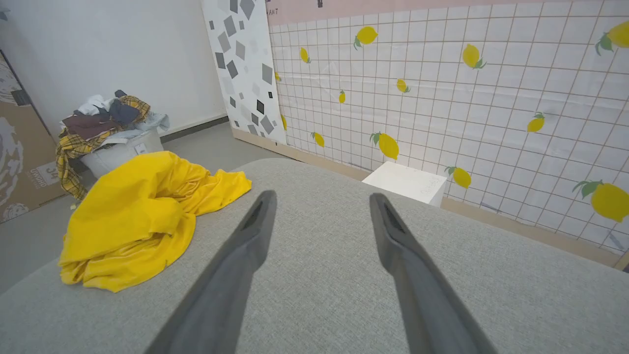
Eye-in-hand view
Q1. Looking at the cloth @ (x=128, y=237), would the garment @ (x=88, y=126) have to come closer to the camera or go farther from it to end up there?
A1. closer

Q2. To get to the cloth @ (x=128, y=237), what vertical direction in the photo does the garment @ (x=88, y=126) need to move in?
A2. down

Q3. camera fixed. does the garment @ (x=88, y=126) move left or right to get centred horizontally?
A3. right

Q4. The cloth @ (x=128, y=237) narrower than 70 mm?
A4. No

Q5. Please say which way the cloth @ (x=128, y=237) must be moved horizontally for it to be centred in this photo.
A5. right

